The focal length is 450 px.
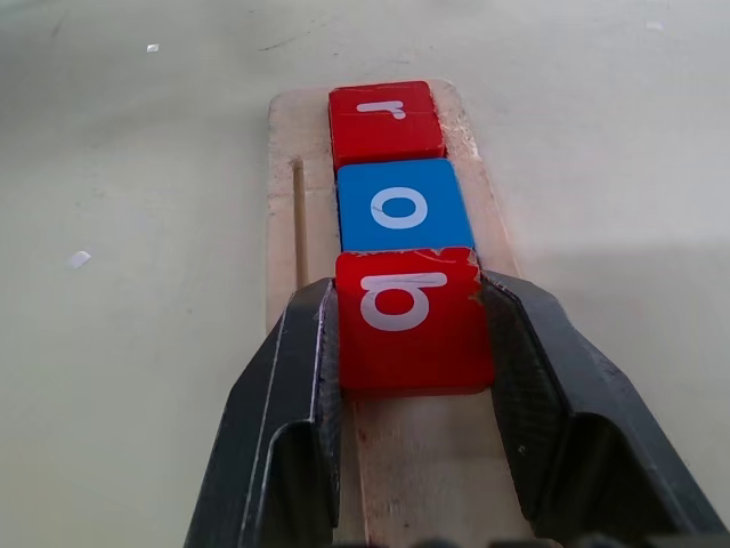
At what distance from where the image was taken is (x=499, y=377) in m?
0.081

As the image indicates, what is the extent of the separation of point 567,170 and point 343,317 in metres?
0.084

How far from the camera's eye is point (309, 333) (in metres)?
0.074

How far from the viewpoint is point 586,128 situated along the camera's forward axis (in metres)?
0.139

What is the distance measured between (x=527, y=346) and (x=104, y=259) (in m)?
0.108

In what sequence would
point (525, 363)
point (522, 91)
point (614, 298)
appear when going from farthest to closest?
point (522, 91), point (614, 298), point (525, 363)

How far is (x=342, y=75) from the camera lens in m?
0.159

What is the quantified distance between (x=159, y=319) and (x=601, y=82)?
156mm

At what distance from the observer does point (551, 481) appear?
0.064m

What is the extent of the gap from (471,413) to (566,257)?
0.050 m

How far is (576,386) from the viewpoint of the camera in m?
0.061

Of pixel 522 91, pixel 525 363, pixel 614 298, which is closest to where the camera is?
pixel 525 363

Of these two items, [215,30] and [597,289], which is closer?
[597,289]

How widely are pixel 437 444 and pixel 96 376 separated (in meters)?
0.077

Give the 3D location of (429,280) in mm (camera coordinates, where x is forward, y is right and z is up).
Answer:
(93, 14, -1)

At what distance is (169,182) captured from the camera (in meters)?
0.133

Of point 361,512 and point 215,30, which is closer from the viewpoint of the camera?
point 361,512

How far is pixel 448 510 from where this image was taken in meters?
0.081

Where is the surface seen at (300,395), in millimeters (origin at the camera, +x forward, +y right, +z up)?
(62, -8, -17)

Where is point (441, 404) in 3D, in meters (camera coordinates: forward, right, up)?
(0.093, 0.017, -0.027)

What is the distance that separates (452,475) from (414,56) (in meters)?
0.141

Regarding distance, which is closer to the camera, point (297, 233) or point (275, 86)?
point (297, 233)

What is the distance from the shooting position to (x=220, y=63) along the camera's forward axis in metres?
0.165
